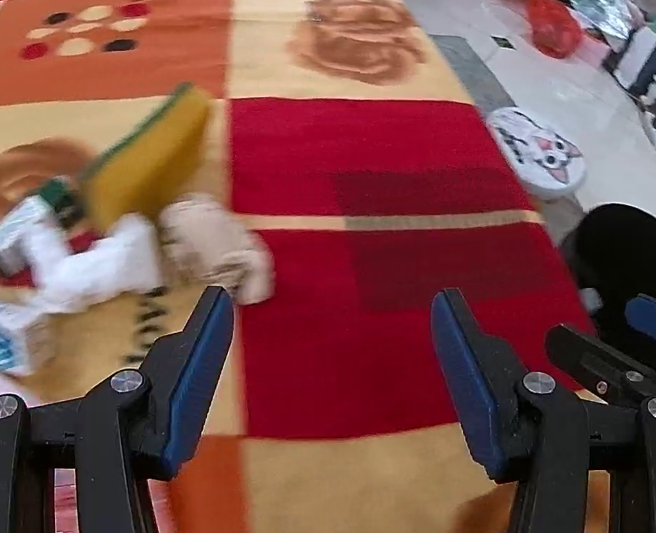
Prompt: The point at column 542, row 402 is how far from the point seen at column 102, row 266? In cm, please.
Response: about 20.7 cm

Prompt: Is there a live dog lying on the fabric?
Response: No, there isn't.

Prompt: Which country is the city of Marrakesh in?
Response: Marrakesh is in Morocco.

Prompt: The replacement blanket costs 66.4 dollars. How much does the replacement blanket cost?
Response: The replacement blanket costs 66.4 dollars.

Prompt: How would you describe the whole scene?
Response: A colorful patterned cloth fills most of the view, with a yellow and green item, crumpled white and beige pieces and small boxes gathered on the left. Black and blue gripper parts come in from the bottom. On the right, a pale floor holds a black bin, a round white object with a cartoon animal face and some clutter.

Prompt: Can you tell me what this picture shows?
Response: Black gripper fingers with blue pads reach over a patterned red, orange and tan cloth with a small pile of items on its left side.

